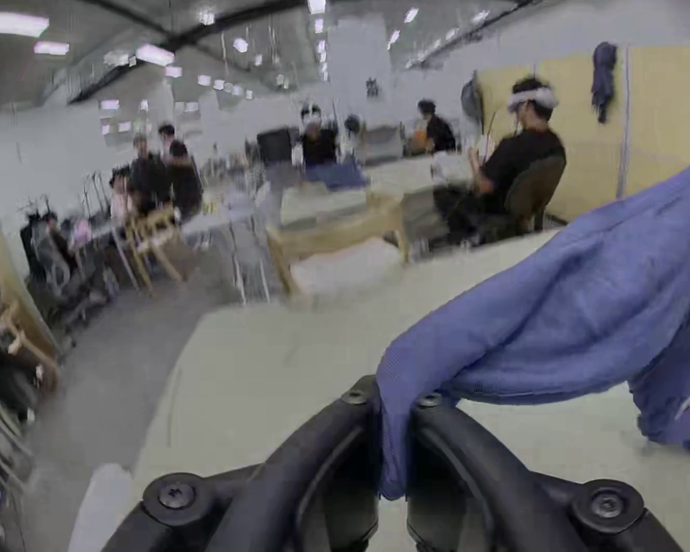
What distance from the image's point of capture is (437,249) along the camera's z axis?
6.893 feet

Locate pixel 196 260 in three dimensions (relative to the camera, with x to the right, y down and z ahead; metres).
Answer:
(-1.724, -0.144, 3.199)

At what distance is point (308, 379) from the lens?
0.705 meters

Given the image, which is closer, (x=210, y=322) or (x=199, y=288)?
(x=210, y=322)

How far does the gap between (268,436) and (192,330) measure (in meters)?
1.672

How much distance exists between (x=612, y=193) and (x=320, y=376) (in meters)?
1.997

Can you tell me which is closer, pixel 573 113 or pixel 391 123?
pixel 573 113

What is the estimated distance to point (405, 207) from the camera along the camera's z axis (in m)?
1.933

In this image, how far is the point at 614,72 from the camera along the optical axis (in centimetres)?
93.6

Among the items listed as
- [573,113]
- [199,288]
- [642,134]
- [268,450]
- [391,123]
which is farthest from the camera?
[391,123]

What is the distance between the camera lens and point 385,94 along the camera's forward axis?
5.526 metres

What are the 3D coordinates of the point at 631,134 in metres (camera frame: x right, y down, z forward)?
(1.623, -0.801, 1.003)

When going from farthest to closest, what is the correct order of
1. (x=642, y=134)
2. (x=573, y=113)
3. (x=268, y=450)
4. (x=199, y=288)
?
(x=199, y=288) → (x=573, y=113) → (x=642, y=134) → (x=268, y=450)

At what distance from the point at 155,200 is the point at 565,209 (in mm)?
4286

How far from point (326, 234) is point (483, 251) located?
579 millimetres

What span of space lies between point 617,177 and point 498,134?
60.48 inches

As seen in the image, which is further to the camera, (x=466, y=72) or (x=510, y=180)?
(x=466, y=72)

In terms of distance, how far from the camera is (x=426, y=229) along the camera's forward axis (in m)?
2.034

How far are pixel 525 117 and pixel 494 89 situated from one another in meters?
1.675

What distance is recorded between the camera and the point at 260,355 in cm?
82.1

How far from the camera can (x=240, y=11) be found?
158.07 inches

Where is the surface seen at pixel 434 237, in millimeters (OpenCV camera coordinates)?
(646, -277, 2075)

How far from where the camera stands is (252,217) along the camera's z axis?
1411 mm
